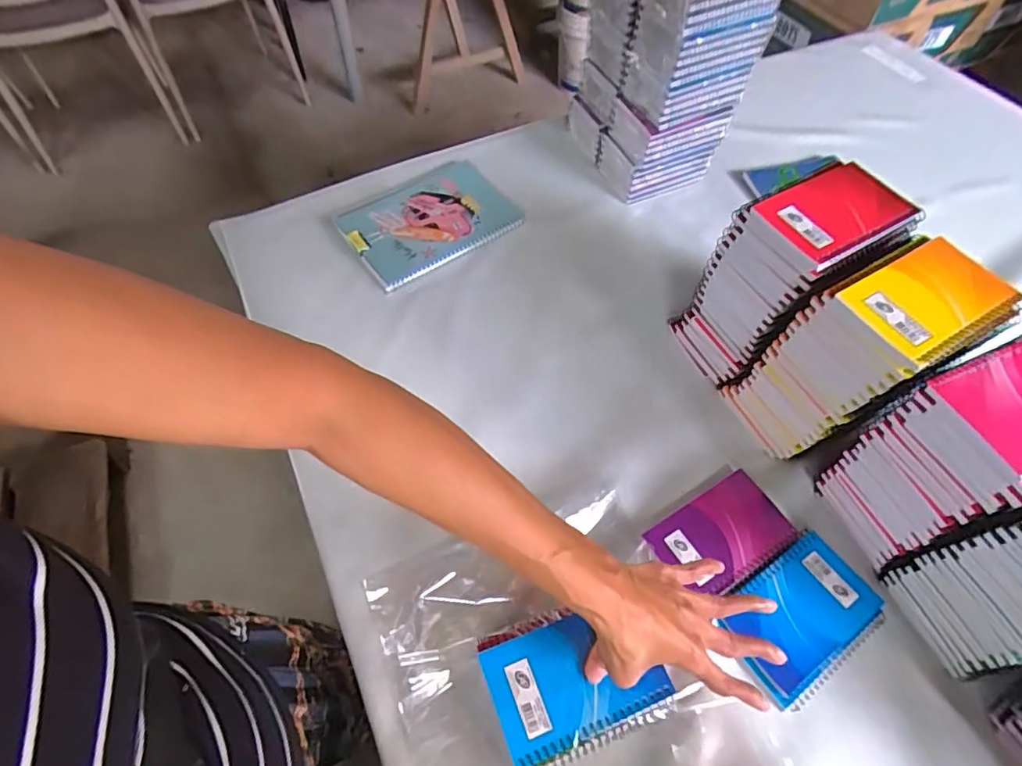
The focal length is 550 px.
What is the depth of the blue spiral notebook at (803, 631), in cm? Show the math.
Edges: (850, 566), (747, 671)
Real span ≈ 13.2 cm
Span in pixels = √((850 - 747)² + (671 - 566)²) = 147 px
Depth = focal length × real span / span in pixels = 550 × 13.2 / 147 = 49.4 cm
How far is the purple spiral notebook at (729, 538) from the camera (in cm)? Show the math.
Edges: (660, 561), (761, 489)
Real span ≈ 11.9 cm
Span in pixels = √((761 - 660)² + (561 - 489)²) = 124 px
Depth = focal length × real span / span in pixels = 550 × 11.9 / 124 = 52.8 cm
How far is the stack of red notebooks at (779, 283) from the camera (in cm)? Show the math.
Edges: (683, 350), (880, 179)
Real span ≈ 27.4 cm
Span in pixels = √((880 - 683)² + (350 - 179)²) = 261 px
Depth = focal length × real span / span in pixels = 550 × 27.4 / 261 = 57.7 cm
